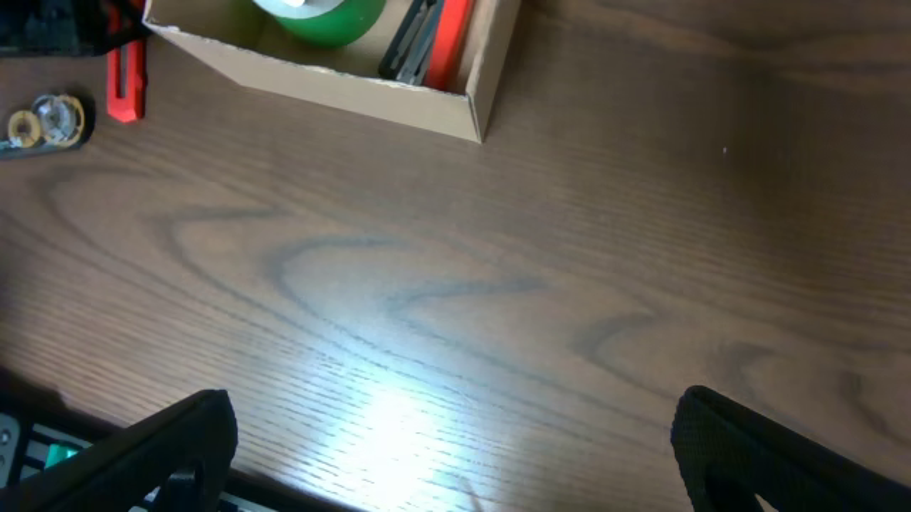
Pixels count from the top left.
(1) Robot, how far forward along the gripper's axis is the packing-tape roll seen at column 308, row 22 from your fingertips?
A: 15.6cm
B: 42.6cm
C: 70.4cm
D: 25.8cm
Solution: D
(2) left shift needed to align gripper with the packing-tape roll seen at column 308, row 22?
A: No
B: Yes
Solution: B
(3) in gripper frame, up/down to the packing-tape roll seen at column 308, row 22?
A: down: 8.4cm
B: up: 8.4cm
Solution: B
